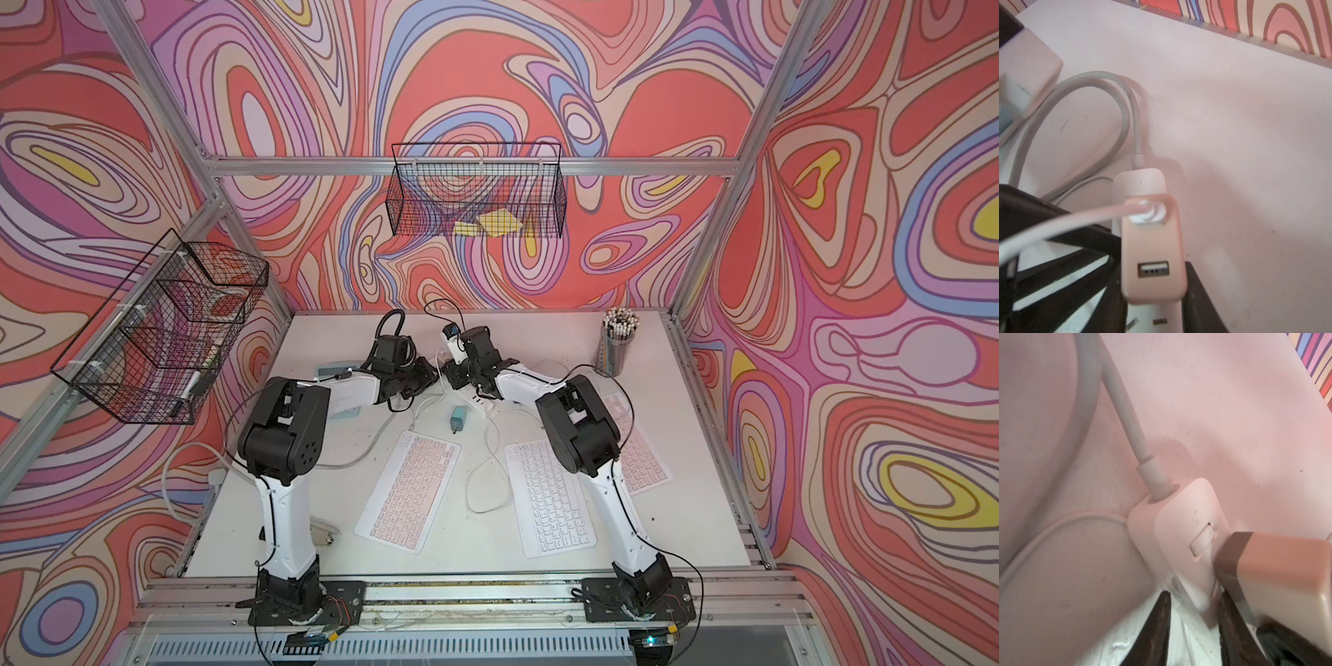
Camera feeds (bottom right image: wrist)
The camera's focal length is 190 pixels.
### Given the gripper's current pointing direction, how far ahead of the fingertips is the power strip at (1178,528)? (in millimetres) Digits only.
8

